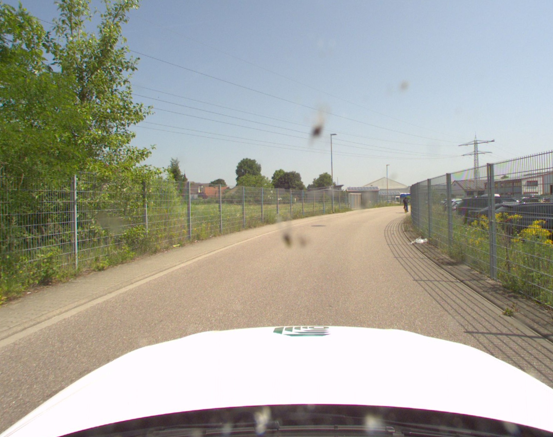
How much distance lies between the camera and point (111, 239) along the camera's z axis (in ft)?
27.3

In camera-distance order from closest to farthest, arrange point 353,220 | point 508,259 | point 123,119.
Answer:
point 508,259 < point 123,119 < point 353,220

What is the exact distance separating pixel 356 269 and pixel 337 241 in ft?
15.0

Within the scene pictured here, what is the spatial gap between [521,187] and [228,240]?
9.17m

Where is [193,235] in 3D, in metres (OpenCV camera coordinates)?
(-2.91, 0.57, 12.37)

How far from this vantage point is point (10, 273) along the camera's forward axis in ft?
17.9

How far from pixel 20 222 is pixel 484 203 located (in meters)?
9.07

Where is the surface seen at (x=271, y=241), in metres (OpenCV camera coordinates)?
(-0.14, 0.78, 12.24)

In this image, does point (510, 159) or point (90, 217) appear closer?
point (510, 159)

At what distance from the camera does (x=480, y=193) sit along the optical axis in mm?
6364

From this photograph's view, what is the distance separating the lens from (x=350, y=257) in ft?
28.4

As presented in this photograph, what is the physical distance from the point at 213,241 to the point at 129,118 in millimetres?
4772

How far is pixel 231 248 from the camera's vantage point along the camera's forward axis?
10.5m

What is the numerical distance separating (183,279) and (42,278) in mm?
2340

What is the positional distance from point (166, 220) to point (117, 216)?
2.59m

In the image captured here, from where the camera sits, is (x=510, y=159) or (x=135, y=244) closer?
(x=510, y=159)

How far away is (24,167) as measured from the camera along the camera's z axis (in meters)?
5.32

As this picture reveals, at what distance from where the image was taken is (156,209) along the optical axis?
38.2ft

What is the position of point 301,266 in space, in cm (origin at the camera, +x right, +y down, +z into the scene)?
(58, 104, 758)

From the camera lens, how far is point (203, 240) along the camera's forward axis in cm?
1232

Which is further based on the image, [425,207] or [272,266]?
[425,207]

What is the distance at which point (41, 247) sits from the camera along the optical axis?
23.8 ft

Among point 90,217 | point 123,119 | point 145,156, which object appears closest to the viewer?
point 90,217
